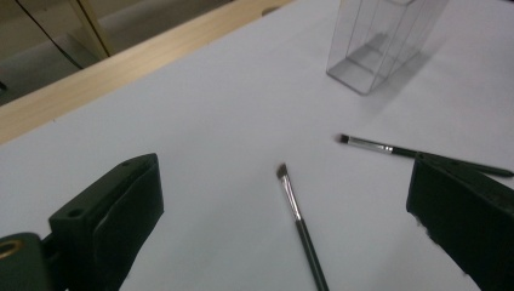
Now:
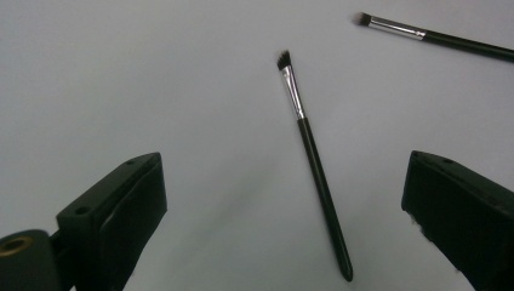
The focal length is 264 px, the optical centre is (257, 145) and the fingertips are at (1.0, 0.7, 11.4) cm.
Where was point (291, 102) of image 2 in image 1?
[289, 206]
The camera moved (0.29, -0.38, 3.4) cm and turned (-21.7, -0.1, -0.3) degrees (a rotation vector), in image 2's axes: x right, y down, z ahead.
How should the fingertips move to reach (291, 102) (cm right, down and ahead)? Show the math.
Same point in image 1: (289, 206)
Lens distortion: small
Without the rotation = (289, 206) rotated by (21.7, 0.1, 0.3) degrees = (289, 105)
Disparity in y = 105 - 102 = 3 px, too small to triangulate
Depth ~ 18.4 cm
Right of the camera = (x - centre x) * depth / focal length = (291 - 257) * 18.4 / 264 = 2.4 cm
Down from the camera = (y - centre y) * depth / focal length = (102 - 145) * 18.4 / 264 = -3.0 cm
From the fingertips = (right, down, depth) - fingertips = (2.4, -3.0, 18.4) - (1.0, 0.7, 11.4) = (1.4, -3.7, 7.0) cm
Would the fingertips close on that exact spot? no
